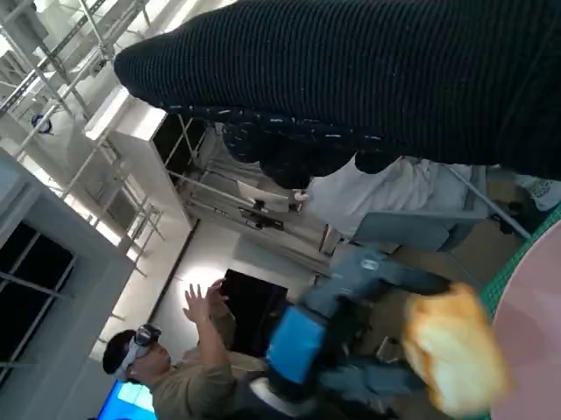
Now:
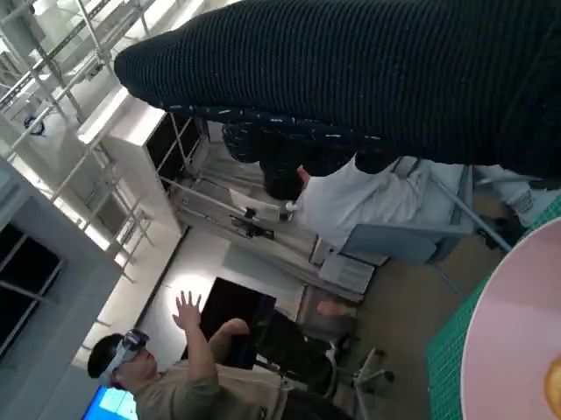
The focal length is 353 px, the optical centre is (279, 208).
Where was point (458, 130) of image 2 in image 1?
on the gripper
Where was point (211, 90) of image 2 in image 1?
on the gripper
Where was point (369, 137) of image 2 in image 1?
on the gripper
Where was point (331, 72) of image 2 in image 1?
moved
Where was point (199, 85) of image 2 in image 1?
on the gripper
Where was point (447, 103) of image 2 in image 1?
on the gripper
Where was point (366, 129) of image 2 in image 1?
on the gripper
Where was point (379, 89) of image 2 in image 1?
on the gripper
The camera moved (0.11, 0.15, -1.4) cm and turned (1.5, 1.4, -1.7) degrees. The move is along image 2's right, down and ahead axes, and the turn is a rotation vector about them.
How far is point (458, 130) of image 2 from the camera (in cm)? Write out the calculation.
Same point in image 1: it moves with the camera, so can't triangulate
Depth by eye ≈ 7.5 cm
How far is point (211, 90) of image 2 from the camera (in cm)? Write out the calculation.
Same point in image 1: it moves with the camera, so can't triangulate
Depth by eye ≈ 9.1 cm
